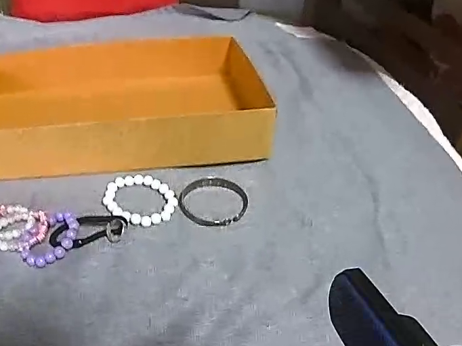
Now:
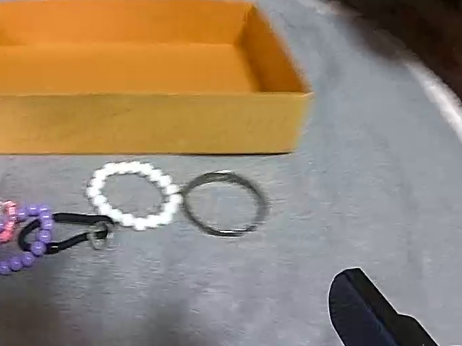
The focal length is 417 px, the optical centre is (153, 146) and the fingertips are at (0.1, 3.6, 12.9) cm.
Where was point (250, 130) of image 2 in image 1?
[232, 143]
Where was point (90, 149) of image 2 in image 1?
[101, 168]
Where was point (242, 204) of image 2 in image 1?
[229, 201]
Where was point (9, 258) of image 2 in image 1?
[44, 254]
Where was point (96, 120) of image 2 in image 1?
[104, 145]
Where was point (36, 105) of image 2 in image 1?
[54, 136]
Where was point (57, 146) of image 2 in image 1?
[74, 168]
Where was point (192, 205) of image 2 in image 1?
[187, 205]
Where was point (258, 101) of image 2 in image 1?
[237, 118]
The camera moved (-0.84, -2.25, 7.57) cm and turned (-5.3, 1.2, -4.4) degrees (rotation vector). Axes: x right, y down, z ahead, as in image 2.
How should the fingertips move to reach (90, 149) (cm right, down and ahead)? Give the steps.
In image 1: (101, 168)
Lens distortion: small
With the camera's turn undone = (101, 168) rotated by (5.3, -1.2, 4.4) degrees = (92, 125)
Disparity in y = 125 - 149 = -24 px
Pixels from centre = 125 - 146 = -21 px
Depth = (focal length * move down - pixels from centre * move ahead) / disparity = (417 * (-2.25) - (-21) * 7.57) / (-24) = (-938.25 - (-158.97)) / (-24) = -779.28 / (-24) = 32.5 cm
Right of the camera = (x - centre x) * depth / focal length = (90 - 153) * 32.5 / 417 = -4.9 cm
Down from the camera = (y - centre y) * depth / focal length = (149 - 146) * 32.5 / 417 = 0.2 cm
From the fingertips = (right, down, depth) - fingertips = (-4.9, 0.2, 32.5) - (0.1, 3.6, 12.9) = (-5.0, -3.4, 19.6) cm
Between the fingers? no
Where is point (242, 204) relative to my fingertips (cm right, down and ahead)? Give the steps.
In image 1: (229, 201)
Lens distortion: small
With the camera's turn undone = (229, 201) rotated by (5.3, -1.2, 4.4) degrees = (216, 167)
Disparity in y = 167 - 204 = -37 px
Pixels from centre = 167 - 146 = 21 px
Depth = (focal length * move down - pixels from centre * move ahead) / disparity = (417 * (-2.25) - 21 * 7.57) / (-37) = (-938.25 - 158.97) / (-37) = -1097.22 / (-37) = 29.7 cm
Right of the camera: about 6.5 cm
Down from the camera: about 4.2 cm
From the fingertips = (right, down, depth) - fingertips = (6.5, 4.2, 29.7) - (0.1, 3.6, 12.9) = (6.4, 0.6, 16.8) cm
Between the fingers? no
